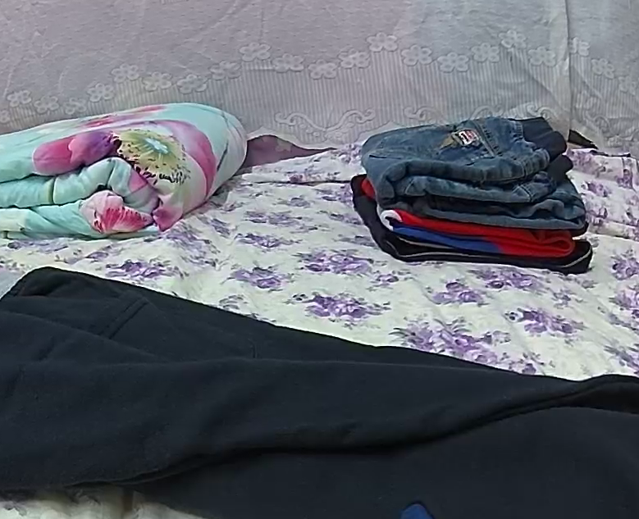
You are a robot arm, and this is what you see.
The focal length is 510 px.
- closest between point (295, 212) and point (148, 481): Point (148, 481).
- closest between point (545, 503) and point (208, 361): Point (545, 503).
- measured depth of point (204, 177): 0.56 m.
- sensor-to-point (7, 11) distance: 0.72 m.
- Distance (point (208, 361), point (148, 481)): 0.05 m.
